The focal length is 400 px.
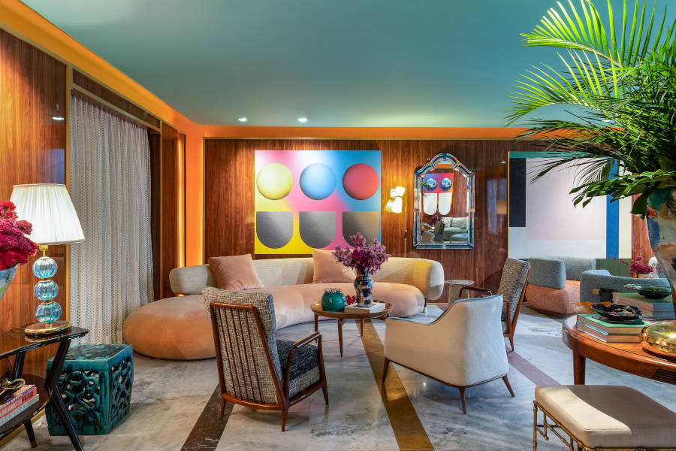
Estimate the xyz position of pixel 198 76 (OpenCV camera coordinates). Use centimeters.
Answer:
(-138, -148, 400)

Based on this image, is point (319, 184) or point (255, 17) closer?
point (255, 17)

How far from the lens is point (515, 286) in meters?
3.82

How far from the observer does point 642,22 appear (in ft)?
4.35

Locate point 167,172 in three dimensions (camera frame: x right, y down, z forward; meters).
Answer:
(-2.20, -0.68, 5.22)

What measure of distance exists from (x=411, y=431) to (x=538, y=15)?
9.49 ft

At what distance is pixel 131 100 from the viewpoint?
428cm

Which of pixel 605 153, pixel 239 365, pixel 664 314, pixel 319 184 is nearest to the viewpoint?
pixel 605 153

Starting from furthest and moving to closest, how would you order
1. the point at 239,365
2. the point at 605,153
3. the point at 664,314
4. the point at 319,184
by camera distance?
the point at 319,184 > the point at 239,365 > the point at 664,314 > the point at 605,153

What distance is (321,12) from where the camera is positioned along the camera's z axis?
2727 millimetres

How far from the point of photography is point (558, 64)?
366 centimetres

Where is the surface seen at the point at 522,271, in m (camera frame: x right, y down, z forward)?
(1.72, 0.43, 3.77)

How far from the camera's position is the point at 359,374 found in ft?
11.3

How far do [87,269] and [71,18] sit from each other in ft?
6.56

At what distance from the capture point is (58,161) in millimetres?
3100

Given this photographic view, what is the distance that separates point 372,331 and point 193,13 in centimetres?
362

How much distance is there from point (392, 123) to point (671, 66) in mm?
4689

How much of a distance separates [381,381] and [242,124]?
4263 millimetres

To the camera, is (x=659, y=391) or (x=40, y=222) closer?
(x=40, y=222)

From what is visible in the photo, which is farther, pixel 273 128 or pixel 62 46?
pixel 273 128

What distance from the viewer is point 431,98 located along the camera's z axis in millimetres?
4652

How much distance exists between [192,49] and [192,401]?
276cm

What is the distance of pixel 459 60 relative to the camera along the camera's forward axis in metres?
3.59
